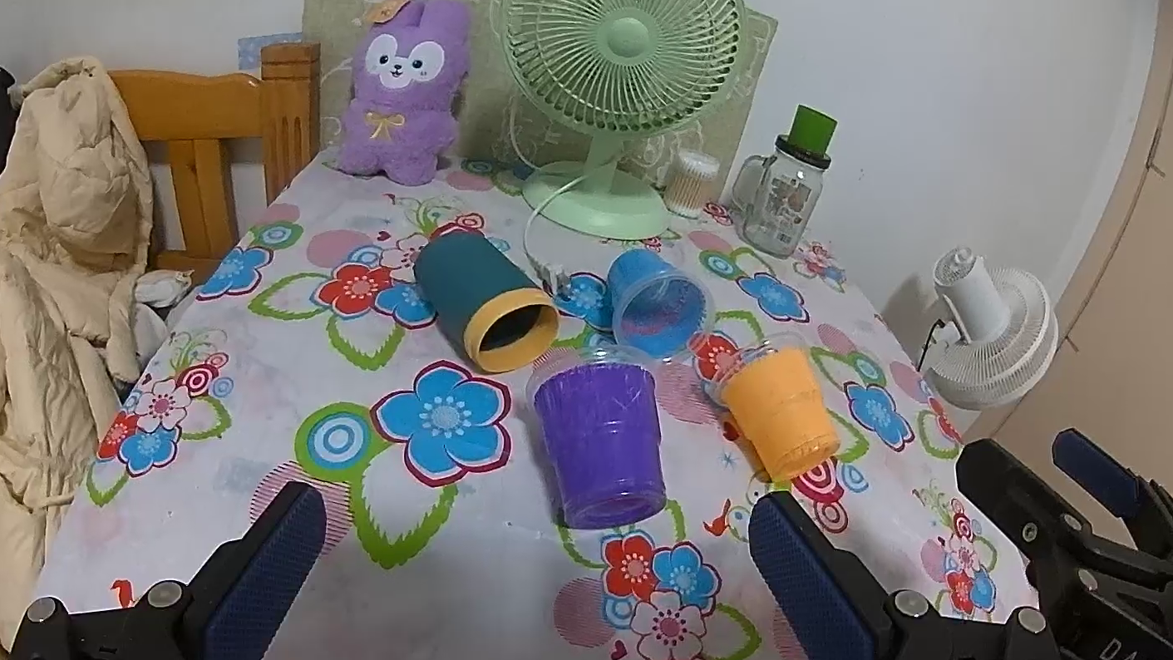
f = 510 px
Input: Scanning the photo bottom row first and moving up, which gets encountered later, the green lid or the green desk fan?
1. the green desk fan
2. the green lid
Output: 1. the green desk fan
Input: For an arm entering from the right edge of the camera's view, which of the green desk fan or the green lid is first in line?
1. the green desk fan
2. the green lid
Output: 2. the green lid
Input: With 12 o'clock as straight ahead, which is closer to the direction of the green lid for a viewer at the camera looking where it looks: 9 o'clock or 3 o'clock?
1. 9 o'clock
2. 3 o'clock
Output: 2. 3 o'clock
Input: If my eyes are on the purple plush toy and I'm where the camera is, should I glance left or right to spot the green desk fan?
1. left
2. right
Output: 2. right
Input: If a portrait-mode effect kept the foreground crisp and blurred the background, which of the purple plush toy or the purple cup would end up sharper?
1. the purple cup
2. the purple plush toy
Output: 1. the purple cup
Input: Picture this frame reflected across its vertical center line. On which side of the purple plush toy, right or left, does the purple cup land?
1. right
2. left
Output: 2. left
